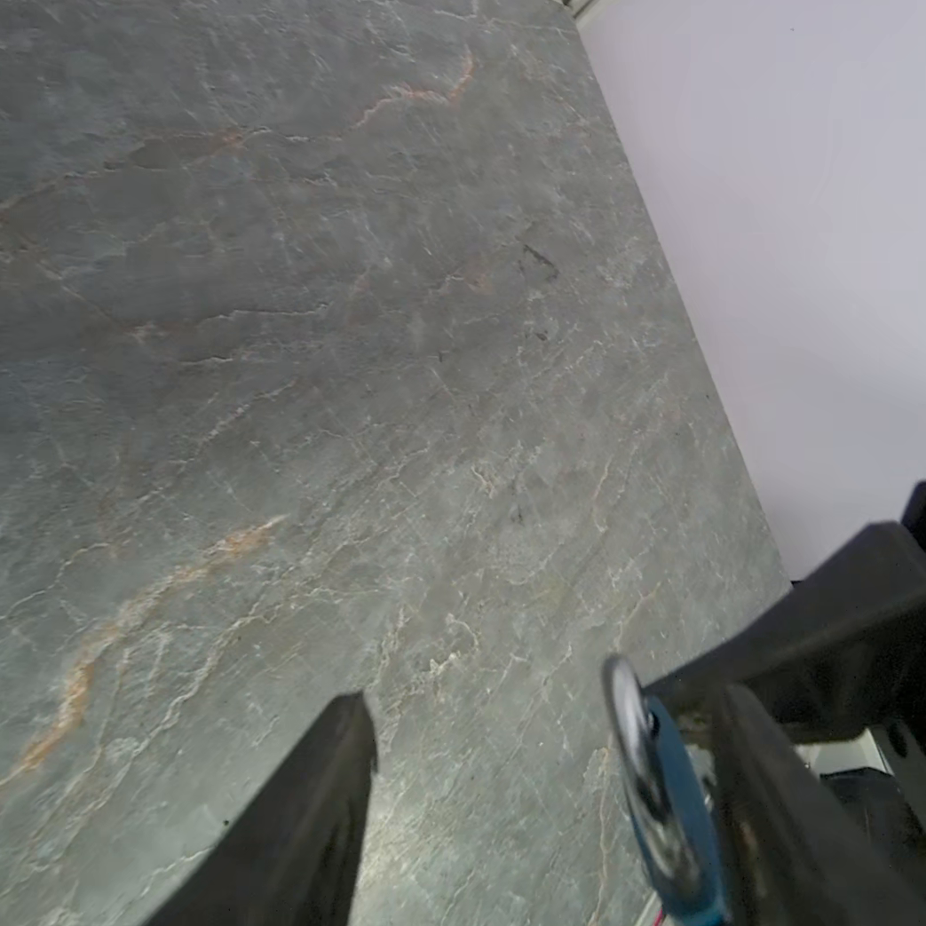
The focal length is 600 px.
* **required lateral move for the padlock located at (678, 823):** right
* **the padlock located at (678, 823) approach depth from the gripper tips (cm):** 0.7
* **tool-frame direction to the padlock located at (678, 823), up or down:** down
